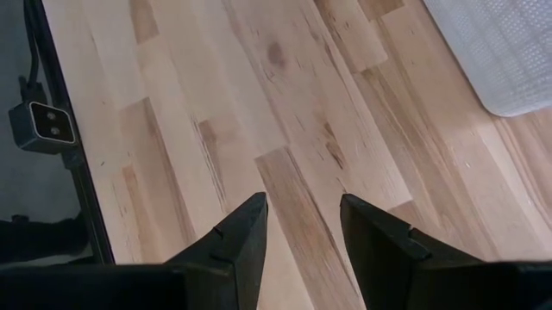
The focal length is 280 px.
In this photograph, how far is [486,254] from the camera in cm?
26.0

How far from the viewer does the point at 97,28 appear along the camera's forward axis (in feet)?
1.150

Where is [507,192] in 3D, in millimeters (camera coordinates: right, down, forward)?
(218, 35, 266)

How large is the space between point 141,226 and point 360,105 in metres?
0.273

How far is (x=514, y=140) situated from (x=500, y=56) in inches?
3.66

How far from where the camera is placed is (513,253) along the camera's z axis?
25.7 cm

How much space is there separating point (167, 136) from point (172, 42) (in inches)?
4.57

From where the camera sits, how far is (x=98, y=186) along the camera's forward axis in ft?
1.043

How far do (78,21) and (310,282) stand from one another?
42.3cm

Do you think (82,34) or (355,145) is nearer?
(355,145)

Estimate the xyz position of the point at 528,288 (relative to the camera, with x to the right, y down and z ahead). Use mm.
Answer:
(32, 17, 36)

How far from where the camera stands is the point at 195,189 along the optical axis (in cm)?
30.4

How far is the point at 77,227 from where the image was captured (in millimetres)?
314

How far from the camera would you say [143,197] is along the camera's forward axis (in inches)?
12.19

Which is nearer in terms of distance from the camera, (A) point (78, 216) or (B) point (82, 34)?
(A) point (78, 216)

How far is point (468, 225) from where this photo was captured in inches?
10.45

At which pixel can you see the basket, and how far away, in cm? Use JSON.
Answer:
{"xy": [509, 52], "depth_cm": 21.8}

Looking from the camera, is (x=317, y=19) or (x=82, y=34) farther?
(x=82, y=34)

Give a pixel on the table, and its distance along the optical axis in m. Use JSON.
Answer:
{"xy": [301, 228], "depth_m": 0.284}
